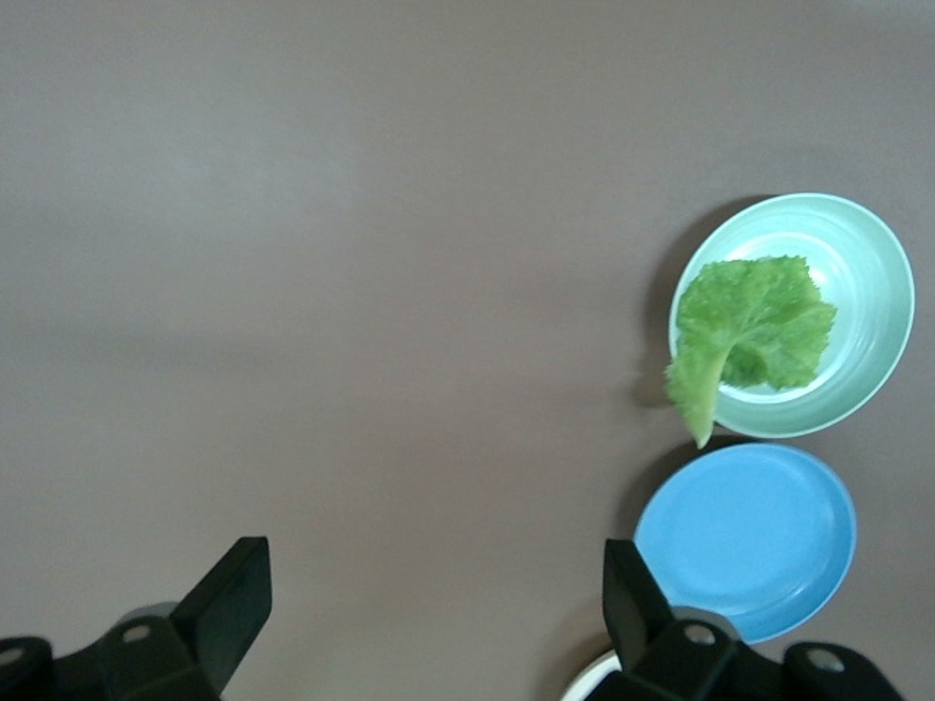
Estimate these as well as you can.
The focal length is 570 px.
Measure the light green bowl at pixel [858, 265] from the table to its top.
about 2.6 centimetres
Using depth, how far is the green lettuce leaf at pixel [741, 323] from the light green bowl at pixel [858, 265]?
about 10.6 centimetres
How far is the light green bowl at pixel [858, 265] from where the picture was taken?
about 45.4 centimetres
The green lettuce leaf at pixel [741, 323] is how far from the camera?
about 45.6 centimetres
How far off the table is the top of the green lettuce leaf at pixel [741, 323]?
about 5.2 centimetres
